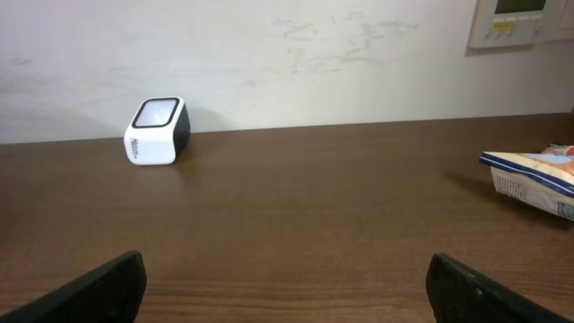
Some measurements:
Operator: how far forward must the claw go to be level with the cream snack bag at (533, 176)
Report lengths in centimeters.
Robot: 21.6 centimeters ahead.
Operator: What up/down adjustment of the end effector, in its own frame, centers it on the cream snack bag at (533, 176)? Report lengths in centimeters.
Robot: You'd move 7.8 centimeters down.
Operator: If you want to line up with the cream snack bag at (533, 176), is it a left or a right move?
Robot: The answer is right.
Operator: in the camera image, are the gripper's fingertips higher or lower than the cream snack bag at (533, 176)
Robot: In the camera image, the gripper's fingertips appear lower than the cream snack bag at (533, 176).
